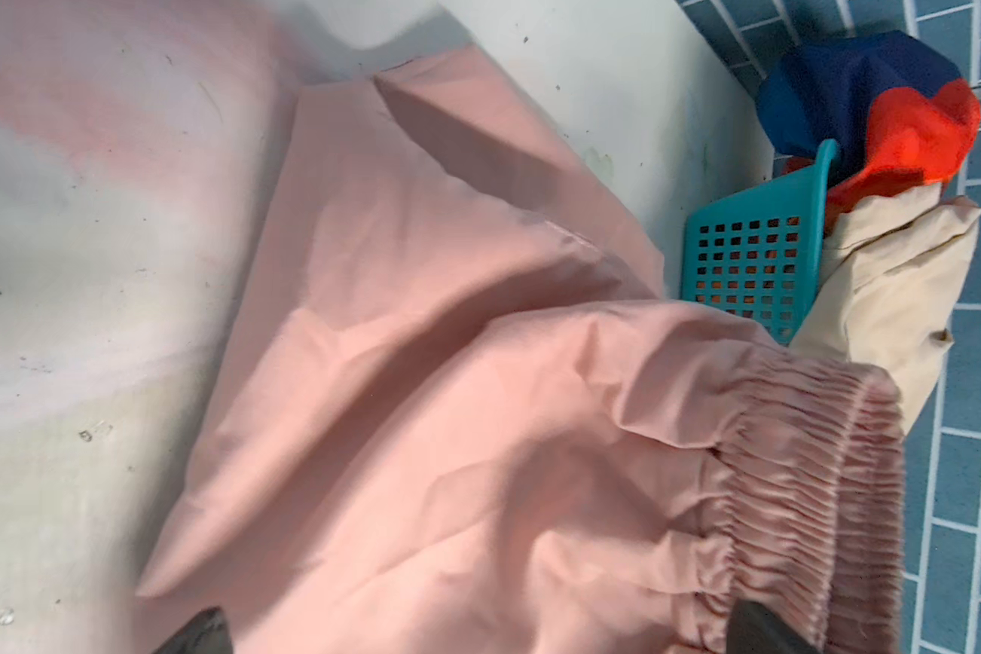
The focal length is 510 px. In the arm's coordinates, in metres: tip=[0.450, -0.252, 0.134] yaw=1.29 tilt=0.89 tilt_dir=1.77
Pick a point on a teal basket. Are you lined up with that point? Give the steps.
Teal basket: pixel (755, 236)
Spot straight below the gripper: (271, 500)
Error right in the picture: about 0.375 m
Error up in the picture: about 0.087 m
Picture right, in the arm's axes = (cos(yaw), sin(yaw)) = (cos(1.29), sin(1.29)) = (0.277, 0.961)
Picture up, in the arm's axes = (-sin(yaw), cos(yaw)) = (-0.961, 0.277)
Move = error right * picture right + error up * picture up = 0.375 * (0.277, 0.961) + 0.087 * (-0.961, 0.277) = (0.020, 0.384) m
Goal = tip + move = (0.450, -0.252) + (0.020, 0.384) = (0.470, 0.132) m
Distance to move = sqrt(0.020^2 + 0.384^2) = 0.385 m
Lined up (within 0.02 m)? 0.385 >= 0.02, so no
